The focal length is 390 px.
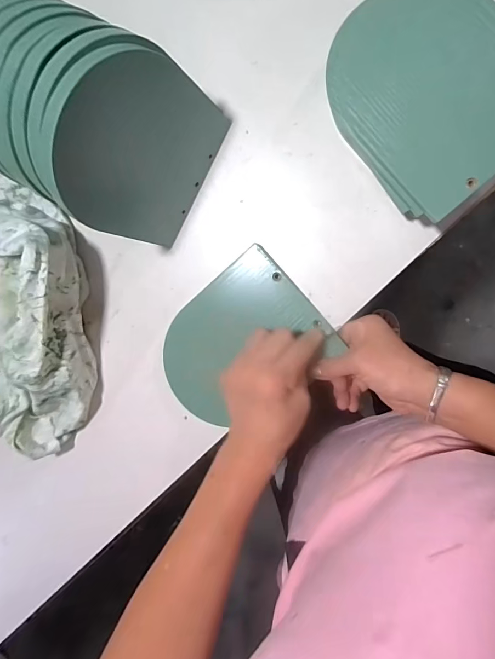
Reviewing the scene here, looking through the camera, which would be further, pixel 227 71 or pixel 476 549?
pixel 227 71

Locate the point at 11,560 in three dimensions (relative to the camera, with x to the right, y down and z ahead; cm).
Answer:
(-31.4, 30.8, 60.5)

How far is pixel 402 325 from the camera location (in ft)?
3.692

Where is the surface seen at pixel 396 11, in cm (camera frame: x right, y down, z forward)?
(12.1, -26.0, 27.8)

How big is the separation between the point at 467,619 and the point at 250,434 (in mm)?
197

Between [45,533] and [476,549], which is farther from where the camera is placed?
[45,533]

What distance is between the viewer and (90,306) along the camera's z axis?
45.3 centimetres

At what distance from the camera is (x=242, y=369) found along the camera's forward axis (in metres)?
0.347

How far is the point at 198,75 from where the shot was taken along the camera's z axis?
376mm

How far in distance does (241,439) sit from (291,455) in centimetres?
26.9

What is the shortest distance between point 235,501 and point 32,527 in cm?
40.5

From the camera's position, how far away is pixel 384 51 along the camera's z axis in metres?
0.292

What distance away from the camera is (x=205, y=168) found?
39.5 cm

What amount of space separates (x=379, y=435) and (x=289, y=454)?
0.235 m

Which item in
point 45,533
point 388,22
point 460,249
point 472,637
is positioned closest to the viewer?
point 472,637

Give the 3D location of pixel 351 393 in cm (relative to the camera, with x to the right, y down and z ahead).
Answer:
(10.6, 6.2, 38.6)

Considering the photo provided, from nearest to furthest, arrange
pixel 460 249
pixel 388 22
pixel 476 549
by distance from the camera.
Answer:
1. pixel 476 549
2. pixel 388 22
3. pixel 460 249

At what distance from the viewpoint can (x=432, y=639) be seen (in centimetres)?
19.0

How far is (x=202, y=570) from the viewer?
33.1 centimetres

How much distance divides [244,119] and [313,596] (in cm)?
40.6

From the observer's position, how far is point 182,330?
16.54 inches

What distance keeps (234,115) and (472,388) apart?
34.6 cm

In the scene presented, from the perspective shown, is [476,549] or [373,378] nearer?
[476,549]
